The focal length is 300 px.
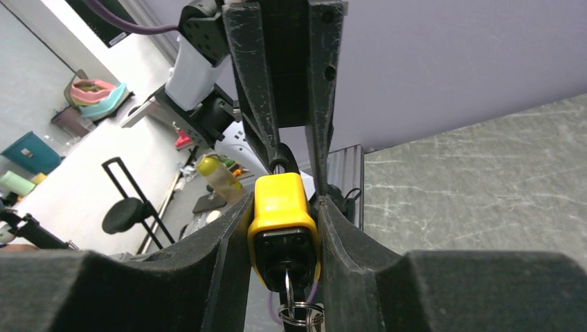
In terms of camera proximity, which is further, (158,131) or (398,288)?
(158,131)

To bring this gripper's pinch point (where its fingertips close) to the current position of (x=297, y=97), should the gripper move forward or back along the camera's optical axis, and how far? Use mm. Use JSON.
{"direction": "forward", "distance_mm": 75}

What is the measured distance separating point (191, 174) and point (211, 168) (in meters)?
2.466

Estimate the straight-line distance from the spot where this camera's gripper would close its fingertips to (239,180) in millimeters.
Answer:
886

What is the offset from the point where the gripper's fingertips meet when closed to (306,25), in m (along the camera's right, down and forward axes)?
(0.010, -0.107, 0.039)

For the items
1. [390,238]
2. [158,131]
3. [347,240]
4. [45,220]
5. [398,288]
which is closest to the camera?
[398,288]

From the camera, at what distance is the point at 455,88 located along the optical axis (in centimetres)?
67.3

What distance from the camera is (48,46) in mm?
2629

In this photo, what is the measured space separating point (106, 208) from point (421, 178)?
256.6 centimetres

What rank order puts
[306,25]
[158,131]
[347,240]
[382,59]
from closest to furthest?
[347,240]
[306,25]
[382,59]
[158,131]

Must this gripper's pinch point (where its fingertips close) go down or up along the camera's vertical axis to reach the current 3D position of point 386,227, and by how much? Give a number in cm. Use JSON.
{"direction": "down", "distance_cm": 11.0}

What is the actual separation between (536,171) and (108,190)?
281.6cm

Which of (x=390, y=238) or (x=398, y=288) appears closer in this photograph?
(x=398, y=288)

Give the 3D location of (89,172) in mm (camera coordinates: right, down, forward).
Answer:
(-1687, 64, 2398)

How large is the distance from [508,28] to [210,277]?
2.376 ft

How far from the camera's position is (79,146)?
2404 millimetres

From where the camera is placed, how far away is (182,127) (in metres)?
0.532

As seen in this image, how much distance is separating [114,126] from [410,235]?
2940mm

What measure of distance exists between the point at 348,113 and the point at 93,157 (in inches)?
98.66

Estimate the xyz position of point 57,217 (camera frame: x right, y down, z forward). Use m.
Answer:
(-1.703, 0.373, 2.090)

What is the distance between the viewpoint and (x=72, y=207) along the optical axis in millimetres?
2200

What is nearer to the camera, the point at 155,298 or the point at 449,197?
the point at 155,298

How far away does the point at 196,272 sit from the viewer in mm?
62

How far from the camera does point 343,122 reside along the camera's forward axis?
0.793m

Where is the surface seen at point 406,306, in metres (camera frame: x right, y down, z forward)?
(0.014, 0.018, 0.038)

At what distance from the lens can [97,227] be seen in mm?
2312

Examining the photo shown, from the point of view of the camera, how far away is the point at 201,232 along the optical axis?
0.308 feet
